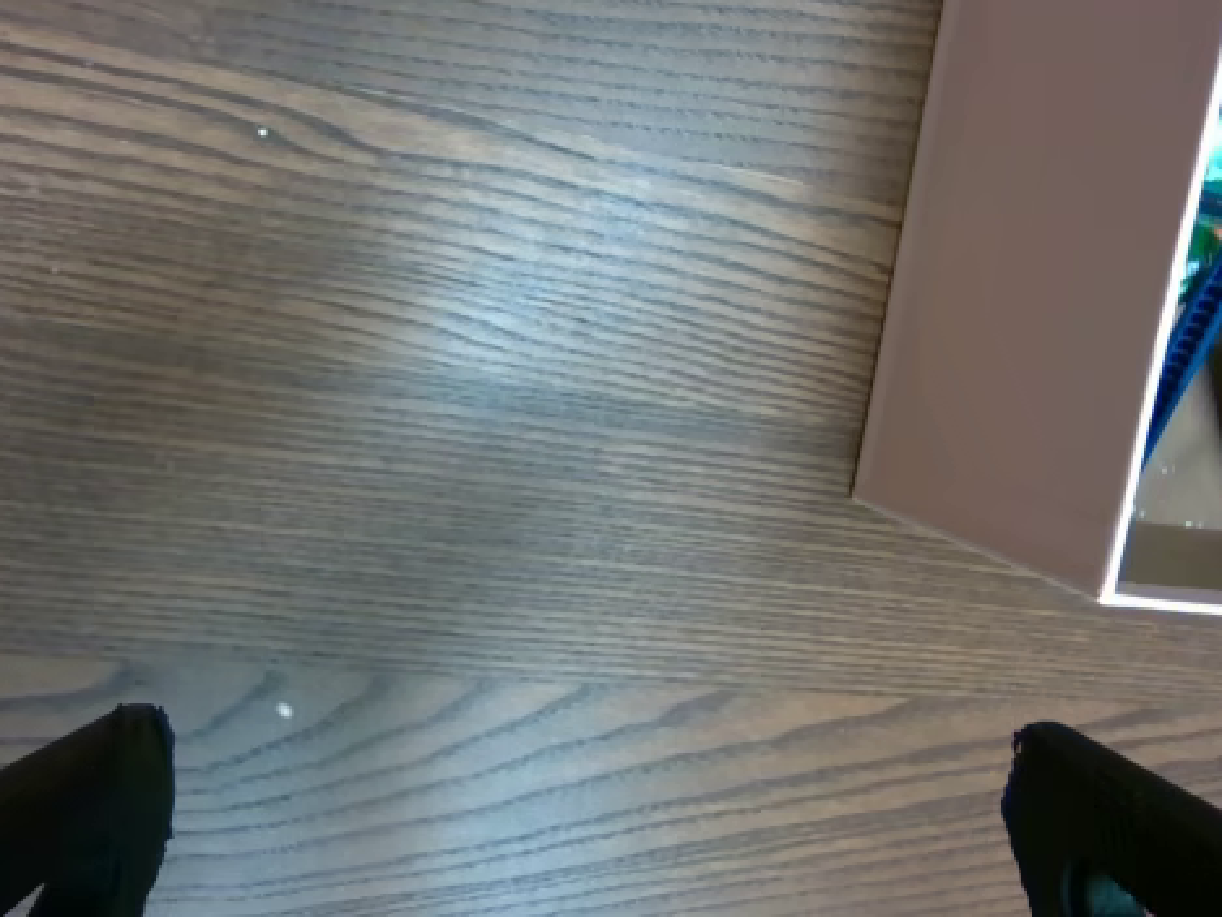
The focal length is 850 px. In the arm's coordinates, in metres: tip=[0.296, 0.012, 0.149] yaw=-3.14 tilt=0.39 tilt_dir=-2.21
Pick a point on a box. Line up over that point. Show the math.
Box: at (1090, 69)
Going straight down, the gripper lands at: (461, 488)
Offset right in the picture ≈ 0.142 m
Offset up in the picture ≈ 0.110 m
Picture right, in the arm's axes = (cos(yaw), sin(yaw)) = (cos(-3.14), sin(-3.14)) = (-1.000, -0.002)
Picture up, in the arm's axes = (-sin(yaw), cos(yaw)) = (0.002, -1.000)
Move = offset right * picture right + offset up * picture up = 0.142 * (-1.000, -0.002) + 0.110 * (0.002, -1.000) = (-0.142, -0.110) m
New position = tip + move = (0.296, 0.012) + (-0.142, -0.110) = (0.154, -0.098) m
Distance to move = sqrt((-0.142)^2 + (-0.110)^2) = 0.180 m
Lined up already (within 0.02 m)? 0.180 >= 0.02, so no
